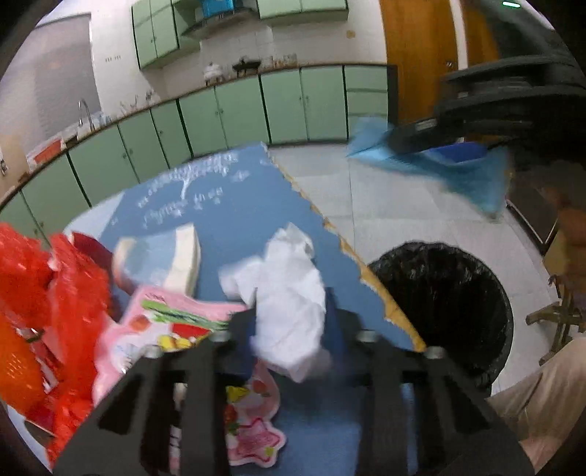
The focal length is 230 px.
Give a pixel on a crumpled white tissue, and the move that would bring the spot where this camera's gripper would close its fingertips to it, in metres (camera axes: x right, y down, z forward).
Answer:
(289, 293), offset (-0.003, -0.007, -0.015)

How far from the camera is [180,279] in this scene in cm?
14.4

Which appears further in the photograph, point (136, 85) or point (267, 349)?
point (136, 85)

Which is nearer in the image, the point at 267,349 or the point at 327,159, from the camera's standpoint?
the point at 267,349

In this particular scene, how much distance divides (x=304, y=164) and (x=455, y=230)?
1142 millimetres

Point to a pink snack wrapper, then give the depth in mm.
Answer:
[172, 323], 106 mm

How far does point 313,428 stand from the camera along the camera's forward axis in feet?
0.276

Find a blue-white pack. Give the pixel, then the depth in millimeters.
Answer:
(160, 257), 159 millimeters

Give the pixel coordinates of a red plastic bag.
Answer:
[73, 290]

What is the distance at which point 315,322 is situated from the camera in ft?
0.328

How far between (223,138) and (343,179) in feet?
4.620

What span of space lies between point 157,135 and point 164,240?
2.092 metres

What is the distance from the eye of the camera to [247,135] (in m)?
2.009

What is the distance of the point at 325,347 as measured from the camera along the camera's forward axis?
0.096m

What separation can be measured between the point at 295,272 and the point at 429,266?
0.438 m

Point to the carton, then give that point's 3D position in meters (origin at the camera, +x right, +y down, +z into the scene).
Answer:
(431,164), at (0.083, -0.046, 0.113)

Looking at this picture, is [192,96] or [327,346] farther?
[192,96]

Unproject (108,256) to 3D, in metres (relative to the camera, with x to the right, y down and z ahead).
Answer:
(-0.186, 0.016, 0.168)

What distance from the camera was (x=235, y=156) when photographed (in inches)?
15.61

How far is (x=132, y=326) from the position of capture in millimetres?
93

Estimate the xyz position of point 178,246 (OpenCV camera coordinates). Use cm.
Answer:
(-10.1, 0.5, 17.6)

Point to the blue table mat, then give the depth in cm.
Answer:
[220,197], 27.9 cm

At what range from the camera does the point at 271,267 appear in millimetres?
135
